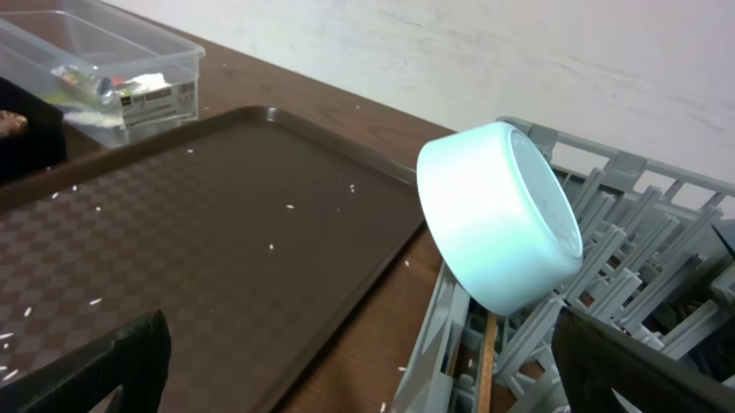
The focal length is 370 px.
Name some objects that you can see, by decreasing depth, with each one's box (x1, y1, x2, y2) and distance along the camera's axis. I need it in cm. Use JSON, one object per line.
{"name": "gray dish rack", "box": [389, 117, 735, 413], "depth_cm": 36.9}
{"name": "black object", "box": [0, 78, 67, 182], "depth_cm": 36.4}
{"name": "clear plastic container", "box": [0, 1, 204, 147], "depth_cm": 35.7}
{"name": "brown tray", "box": [0, 108, 423, 412], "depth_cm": 34.1}
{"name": "light blue bowl", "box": [417, 123, 582, 315], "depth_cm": 18.1}

